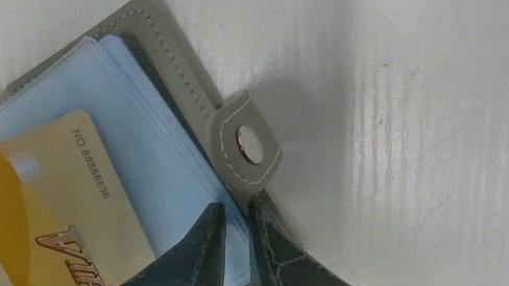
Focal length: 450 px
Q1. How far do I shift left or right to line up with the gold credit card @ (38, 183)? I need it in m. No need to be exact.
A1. About 0.07 m left, I think.

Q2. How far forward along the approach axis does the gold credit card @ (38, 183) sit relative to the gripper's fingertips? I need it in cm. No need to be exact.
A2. 1 cm.

